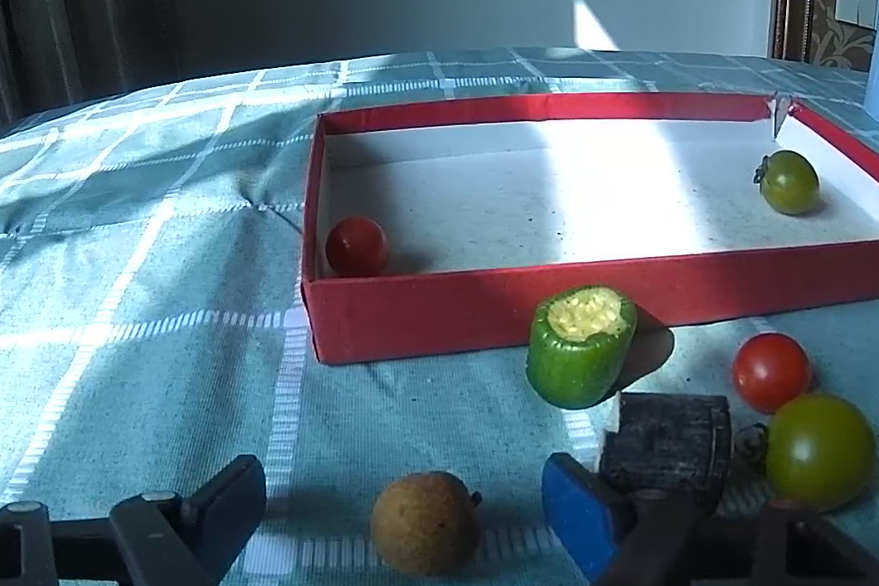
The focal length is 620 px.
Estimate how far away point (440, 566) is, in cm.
13.6
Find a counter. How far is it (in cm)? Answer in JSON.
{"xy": [9, 306], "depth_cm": 26.0}
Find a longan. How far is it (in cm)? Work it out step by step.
Location: (425, 523)
Opposite edges: (369, 524), (480, 524)
Size in the image = 480 − 369 = 111 px
Real size ≈ 2.6 cm
Distance from the camera = focal length × real size / size in the image = 620 × 2.6 / 111 = 14.5 cm
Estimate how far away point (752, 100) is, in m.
0.362
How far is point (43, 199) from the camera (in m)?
0.371
